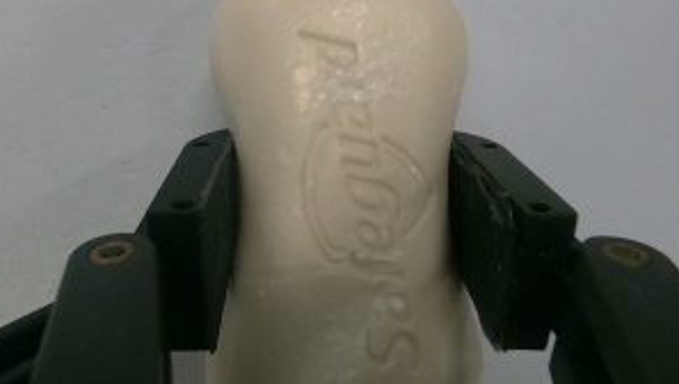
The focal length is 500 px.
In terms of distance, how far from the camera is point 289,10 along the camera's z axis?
0.082 m

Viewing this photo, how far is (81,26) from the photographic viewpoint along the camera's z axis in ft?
0.352

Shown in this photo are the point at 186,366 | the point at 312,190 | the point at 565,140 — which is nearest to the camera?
the point at 312,190

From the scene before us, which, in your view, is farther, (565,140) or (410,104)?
(565,140)

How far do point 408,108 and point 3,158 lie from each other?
0.281ft

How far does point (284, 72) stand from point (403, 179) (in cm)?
2.6

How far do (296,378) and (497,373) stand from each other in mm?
60

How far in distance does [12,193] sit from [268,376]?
6.9 centimetres

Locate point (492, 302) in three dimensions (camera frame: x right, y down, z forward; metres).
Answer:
(0.024, 0.017, 0.079)

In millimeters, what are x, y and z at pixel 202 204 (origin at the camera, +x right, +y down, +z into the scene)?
(-20, 2, 71)

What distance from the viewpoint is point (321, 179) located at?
0.262 ft

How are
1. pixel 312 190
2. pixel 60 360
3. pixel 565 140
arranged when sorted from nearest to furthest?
pixel 60 360 < pixel 312 190 < pixel 565 140

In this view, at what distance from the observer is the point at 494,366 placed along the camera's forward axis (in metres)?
0.117

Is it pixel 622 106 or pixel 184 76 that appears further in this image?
pixel 622 106

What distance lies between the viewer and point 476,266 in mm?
84

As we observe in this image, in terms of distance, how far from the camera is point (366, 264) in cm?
8.0

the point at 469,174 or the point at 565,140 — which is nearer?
the point at 469,174

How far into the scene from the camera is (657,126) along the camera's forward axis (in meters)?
0.132

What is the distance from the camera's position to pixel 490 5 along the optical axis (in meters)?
0.127

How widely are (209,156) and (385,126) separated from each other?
0.100 feet

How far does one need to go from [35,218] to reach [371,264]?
73 millimetres

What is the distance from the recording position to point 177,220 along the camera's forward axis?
0.070 metres

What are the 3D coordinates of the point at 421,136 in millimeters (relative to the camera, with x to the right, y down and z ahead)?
(14, -9, 85)
